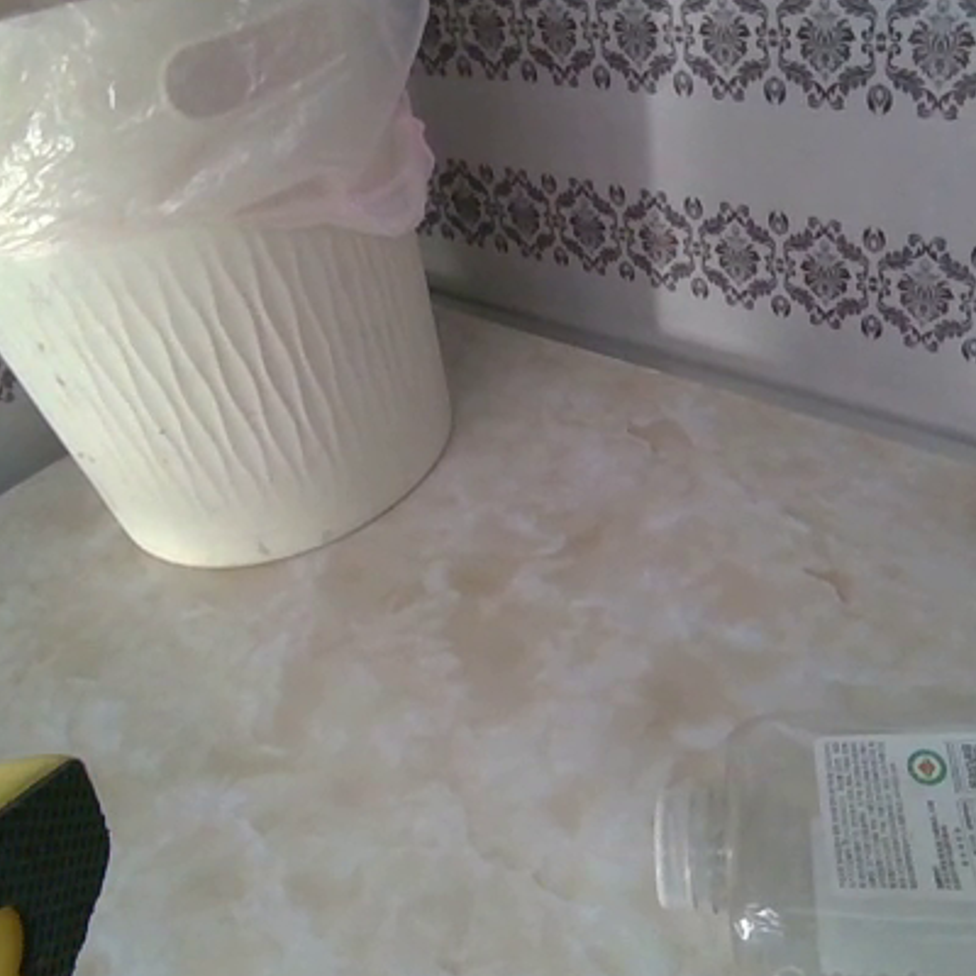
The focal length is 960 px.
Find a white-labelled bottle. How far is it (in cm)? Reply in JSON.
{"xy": [855, 847], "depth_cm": 30.5}
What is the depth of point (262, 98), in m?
0.40
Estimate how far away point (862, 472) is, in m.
0.52
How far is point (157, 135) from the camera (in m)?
0.39
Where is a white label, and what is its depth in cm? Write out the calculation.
Pixel: (925, 816)
Edge pixels: (942, 735), (946, 899)
Size in the image = sqrt((946 - 942)**2 + (899 - 735)**2) = 164 px
True size ~ 5.5 cm
Distance = focal length * true size / size in the image = 960 * 5.5 / 164 = 32.2 cm
